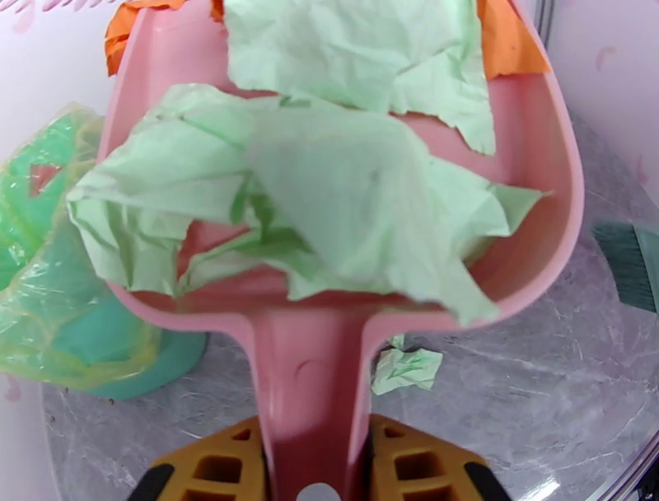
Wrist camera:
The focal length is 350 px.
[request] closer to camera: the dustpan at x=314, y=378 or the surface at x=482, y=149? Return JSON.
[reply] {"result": "dustpan at x=314, y=378"}
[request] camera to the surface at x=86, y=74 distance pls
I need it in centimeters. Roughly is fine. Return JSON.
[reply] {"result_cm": 34}
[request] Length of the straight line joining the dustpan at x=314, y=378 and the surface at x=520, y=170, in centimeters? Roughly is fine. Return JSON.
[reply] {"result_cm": 8}
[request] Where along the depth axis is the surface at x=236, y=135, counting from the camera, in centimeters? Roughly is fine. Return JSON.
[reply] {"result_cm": 7}
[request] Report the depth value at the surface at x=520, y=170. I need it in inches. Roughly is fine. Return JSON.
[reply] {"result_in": 3}
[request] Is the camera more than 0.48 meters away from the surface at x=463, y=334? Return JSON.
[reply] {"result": false}
